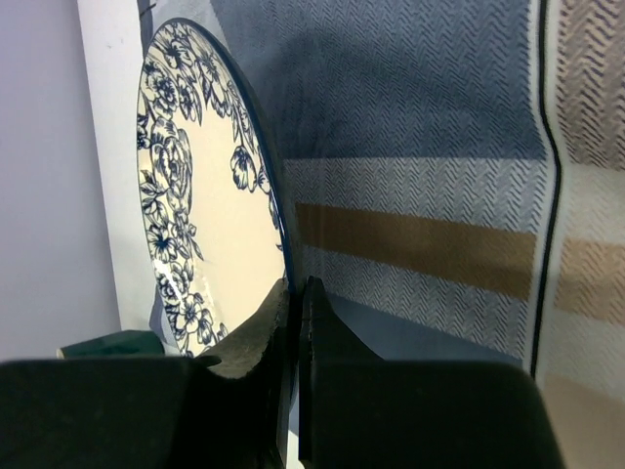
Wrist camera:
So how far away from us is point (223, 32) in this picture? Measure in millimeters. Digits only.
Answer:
269
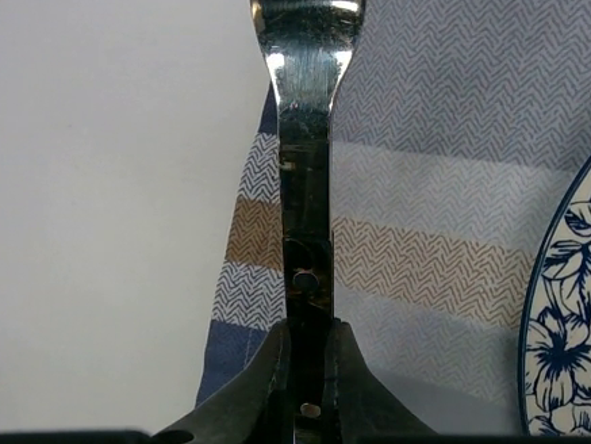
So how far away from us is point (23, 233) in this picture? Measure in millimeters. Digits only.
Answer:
298
